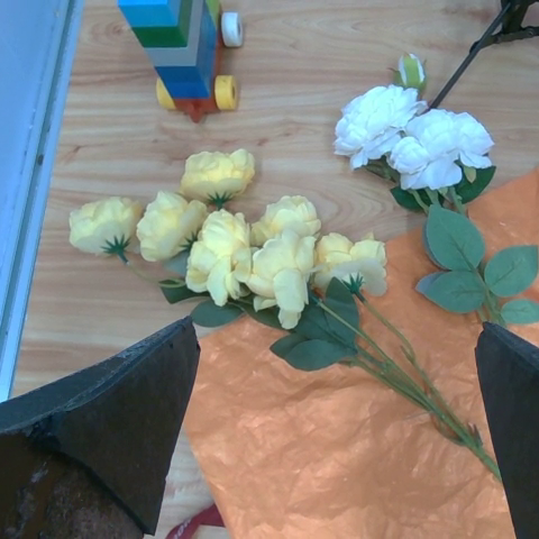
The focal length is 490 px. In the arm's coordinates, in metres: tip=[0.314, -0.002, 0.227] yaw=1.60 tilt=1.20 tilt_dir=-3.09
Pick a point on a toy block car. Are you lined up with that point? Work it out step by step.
Toy block car: pixel (184, 30)
Where the gripper would land if lowered vertically: (349, 387)
Offset right in the picture: about -0.110 m
Offset up in the picture: about 0.227 m
Picture right, in the arm's axes = (cos(yaw), sin(yaw)) = (cos(1.60), sin(1.60)) = (-0.029, 1.000)
Picture up, in the arm's axes = (-sin(yaw), cos(yaw)) = (-1.000, -0.029)
Move = offset right * picture right + offset up * picture up = -0.110 * (-0.029, 1.000) + 0.227 * (-1.000, -0.029) = (-0.224, -0.117) m
Target = tip + move = (0.314, -0.002) + (-0.224, -0.117) = (0.090, -0.119) m
Length of the move = sqrt((-0.224)^2 + (-0.117)^2) = 0.253 m
Lined up (within 0.02 m)? 0.253 >= 0.02, so no
